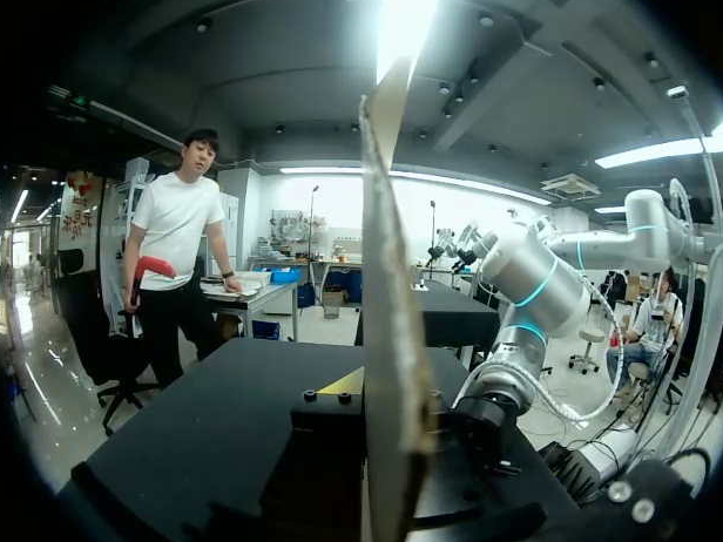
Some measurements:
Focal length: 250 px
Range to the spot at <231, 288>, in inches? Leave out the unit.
49.8

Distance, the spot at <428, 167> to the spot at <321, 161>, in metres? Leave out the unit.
1.964

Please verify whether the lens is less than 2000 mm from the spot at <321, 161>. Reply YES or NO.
NO

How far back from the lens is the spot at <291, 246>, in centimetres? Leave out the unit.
470.6

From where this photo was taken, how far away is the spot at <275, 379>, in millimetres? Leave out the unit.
491

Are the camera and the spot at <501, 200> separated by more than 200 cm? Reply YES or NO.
YES

